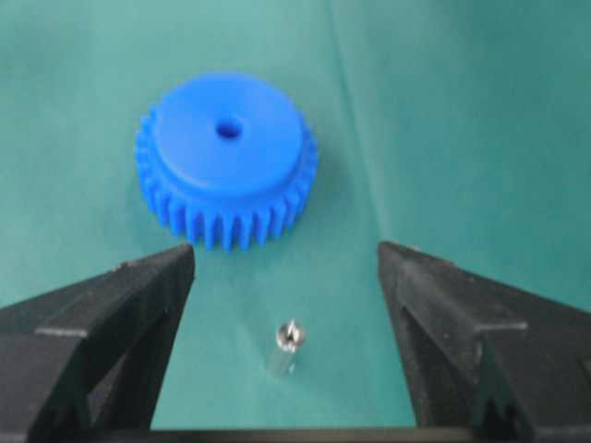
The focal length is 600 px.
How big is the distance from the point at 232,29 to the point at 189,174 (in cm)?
14.7

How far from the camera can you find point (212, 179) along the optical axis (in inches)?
10.71

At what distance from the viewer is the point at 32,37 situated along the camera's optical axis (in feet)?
1.169

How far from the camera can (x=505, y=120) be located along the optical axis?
36.6 cm

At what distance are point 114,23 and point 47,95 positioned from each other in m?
0.068

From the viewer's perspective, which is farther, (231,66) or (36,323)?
(231,66)

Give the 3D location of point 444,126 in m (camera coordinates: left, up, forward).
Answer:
(-0.091, 0.061, 0.357)

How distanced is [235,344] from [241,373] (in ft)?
0.045

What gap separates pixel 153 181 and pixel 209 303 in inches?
2.49

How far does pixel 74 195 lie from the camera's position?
0.998 ft

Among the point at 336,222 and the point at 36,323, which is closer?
the point at 36,323

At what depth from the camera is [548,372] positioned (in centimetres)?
7.8

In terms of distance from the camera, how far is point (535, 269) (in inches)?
12.38

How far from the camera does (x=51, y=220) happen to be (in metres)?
0.296

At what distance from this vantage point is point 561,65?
400 mm

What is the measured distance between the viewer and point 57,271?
0.282m

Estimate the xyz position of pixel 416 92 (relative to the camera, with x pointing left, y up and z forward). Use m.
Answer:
(-0.076, 0.084, 0.368)

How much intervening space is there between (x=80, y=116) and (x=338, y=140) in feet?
0.470

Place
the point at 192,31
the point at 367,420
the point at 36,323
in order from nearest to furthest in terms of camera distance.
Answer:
the point at 36,323 < the point at 367,420 < the point at 192,31

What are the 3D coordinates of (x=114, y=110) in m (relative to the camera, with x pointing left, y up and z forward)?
(0.099, 0.067, 0.334)

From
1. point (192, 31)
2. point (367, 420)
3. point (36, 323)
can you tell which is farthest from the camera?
point (192, 31)
